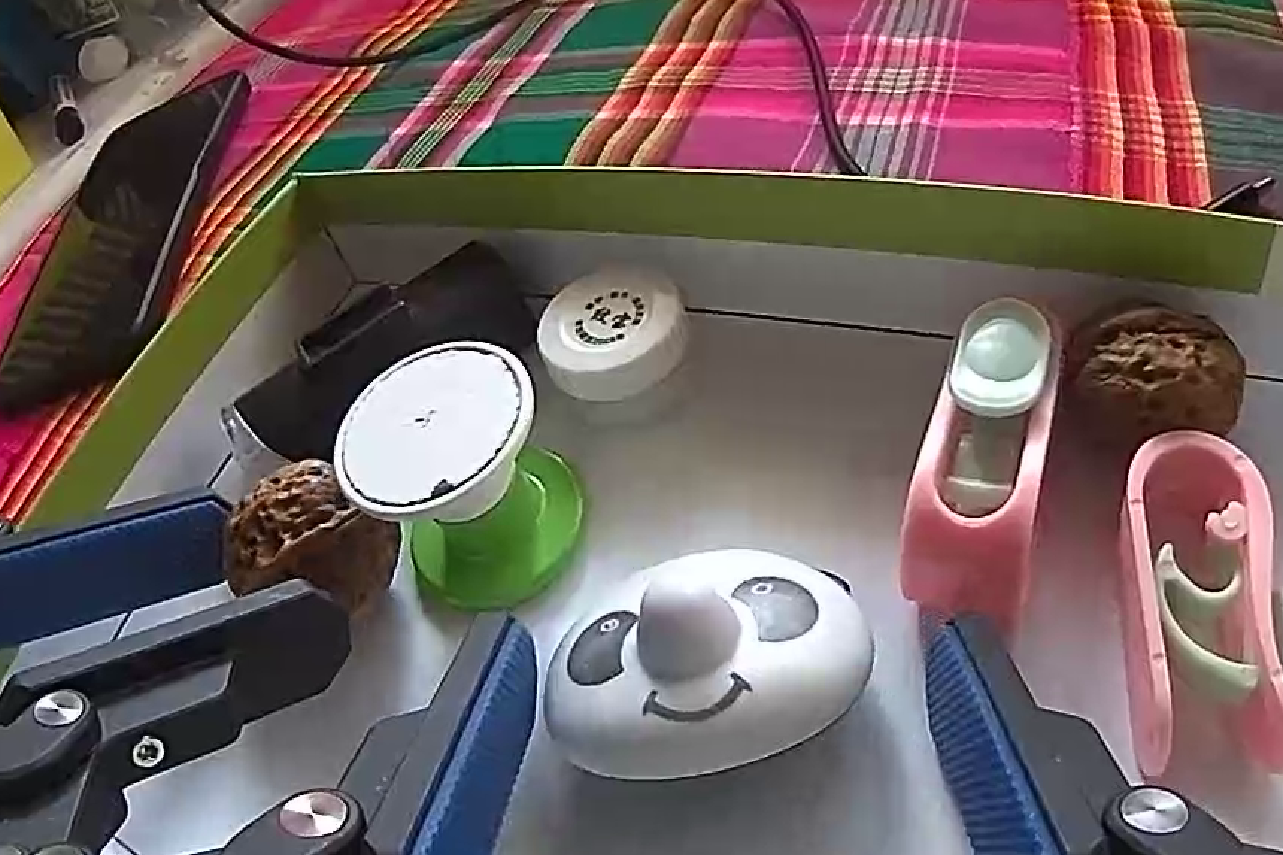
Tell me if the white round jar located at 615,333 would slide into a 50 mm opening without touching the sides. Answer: Yes
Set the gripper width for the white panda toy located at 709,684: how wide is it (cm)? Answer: Something like 2.8 cm.
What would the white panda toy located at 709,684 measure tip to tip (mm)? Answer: Roughly 45 mm.
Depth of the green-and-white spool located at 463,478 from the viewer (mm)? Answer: It's roughly 128 mm from the lens.
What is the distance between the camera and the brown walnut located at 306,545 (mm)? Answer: I'd say 136 mm.
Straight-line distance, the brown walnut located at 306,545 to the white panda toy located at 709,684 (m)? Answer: The distance is about 0.071 m.
